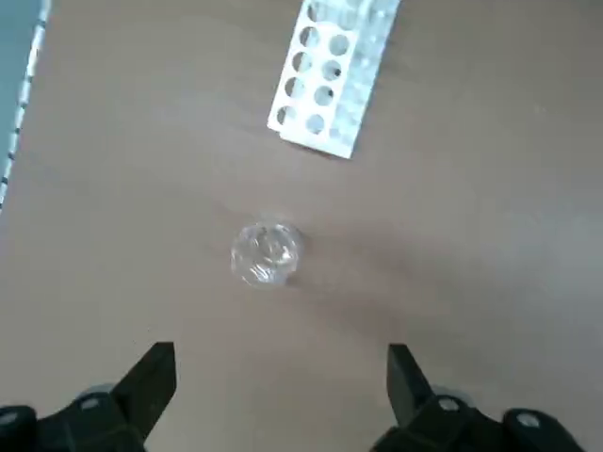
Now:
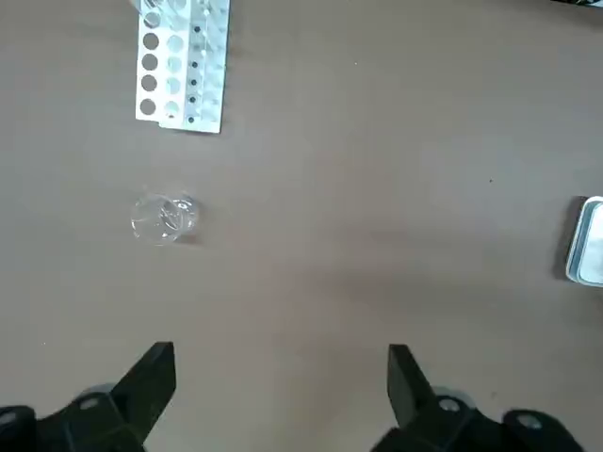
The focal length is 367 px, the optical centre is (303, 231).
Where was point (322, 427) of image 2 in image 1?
out of view
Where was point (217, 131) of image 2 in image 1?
[347, 156]
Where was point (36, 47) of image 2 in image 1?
[158, 23]
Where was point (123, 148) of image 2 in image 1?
[231, 155]
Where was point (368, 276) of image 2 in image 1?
[492, 365]
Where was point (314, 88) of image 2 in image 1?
[477, 127]
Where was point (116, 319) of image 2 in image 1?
[177, 350]
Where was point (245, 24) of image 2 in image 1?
[409, 36]
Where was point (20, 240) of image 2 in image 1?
[90, 237]
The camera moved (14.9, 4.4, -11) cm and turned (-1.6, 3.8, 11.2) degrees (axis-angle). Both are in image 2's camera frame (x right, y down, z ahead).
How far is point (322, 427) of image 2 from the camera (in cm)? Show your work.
Same point in image 1: out of view, so can't triangulate
Estimated depth ≈ 68.8 cm
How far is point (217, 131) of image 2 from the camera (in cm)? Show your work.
Same point in image 1: (347, 156)
Lens distortion: small
Corrected for the turn = (347, 156) rotated by (1.6, -3.8, -11.2) degrees = (306, 141)
Shift in x = 306 - 217 = 89 px
Pixels from centre = 306 - 303 = 3 px
Depth = (focal length × move right - pixels from centre × move ahead) / shift = (367 × 14.9 - 3 × (-11)) / 89 = (5468.3 - (-33)) / 89 = 5501.3 / 89 = 61.8 cm
